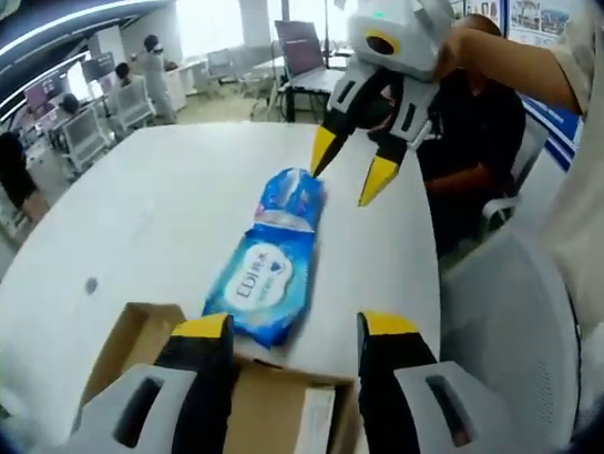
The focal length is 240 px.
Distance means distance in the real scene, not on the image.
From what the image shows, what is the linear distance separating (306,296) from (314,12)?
4634mm

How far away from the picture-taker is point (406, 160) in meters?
0.547

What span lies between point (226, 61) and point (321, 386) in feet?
15.596

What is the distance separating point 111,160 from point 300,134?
753 mm

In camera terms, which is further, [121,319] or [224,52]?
[224,52]

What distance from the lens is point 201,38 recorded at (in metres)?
3.403

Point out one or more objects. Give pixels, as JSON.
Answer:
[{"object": "brown cardboard shoe box", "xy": [255, 412]}]

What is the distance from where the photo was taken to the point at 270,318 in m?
0.262

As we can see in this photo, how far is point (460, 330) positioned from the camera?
0.818 feet

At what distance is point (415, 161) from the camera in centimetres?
54.3

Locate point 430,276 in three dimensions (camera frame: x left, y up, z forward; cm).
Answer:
(-20.2, -8.1, 32.3)

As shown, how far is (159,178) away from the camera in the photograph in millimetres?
544

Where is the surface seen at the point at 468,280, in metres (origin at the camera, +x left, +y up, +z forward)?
(-0.238, -0.080, 0.268)

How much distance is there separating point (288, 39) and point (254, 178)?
552 mm

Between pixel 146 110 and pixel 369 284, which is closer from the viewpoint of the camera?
pixel 369 284

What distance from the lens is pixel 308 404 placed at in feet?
0.561

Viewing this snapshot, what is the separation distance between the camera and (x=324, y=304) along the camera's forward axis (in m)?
0.309

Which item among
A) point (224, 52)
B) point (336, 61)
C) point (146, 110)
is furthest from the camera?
point (224, 52)
